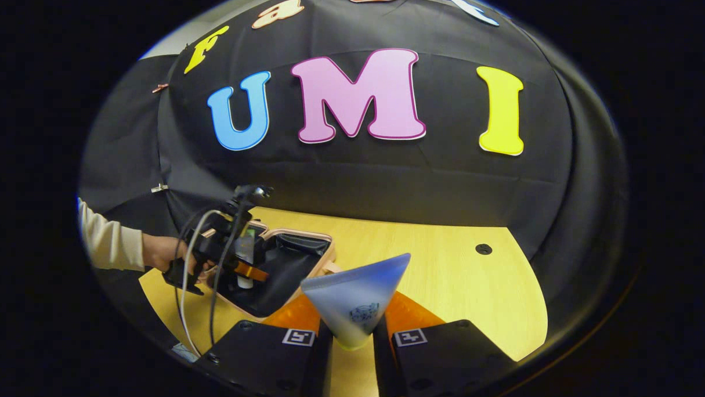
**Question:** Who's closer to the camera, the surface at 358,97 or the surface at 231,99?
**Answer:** The surface at 358,97.

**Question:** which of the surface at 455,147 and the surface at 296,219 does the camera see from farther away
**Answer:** The surface at 296,219.

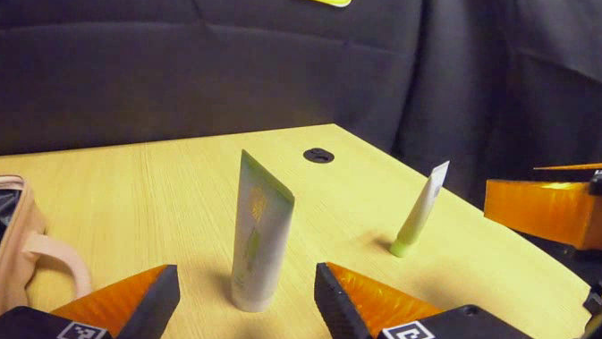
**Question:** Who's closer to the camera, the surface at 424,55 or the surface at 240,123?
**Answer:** The surface at 240,123.

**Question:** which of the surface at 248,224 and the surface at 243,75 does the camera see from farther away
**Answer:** The surface at 243,75.

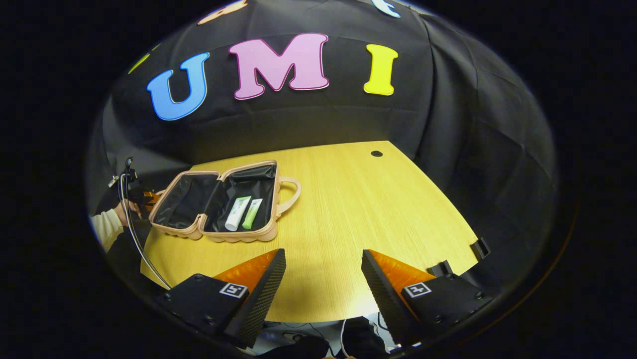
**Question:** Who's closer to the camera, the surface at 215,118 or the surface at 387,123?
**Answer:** The surface at 215,118.

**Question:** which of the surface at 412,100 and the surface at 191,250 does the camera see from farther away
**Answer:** The surface at 412,100.

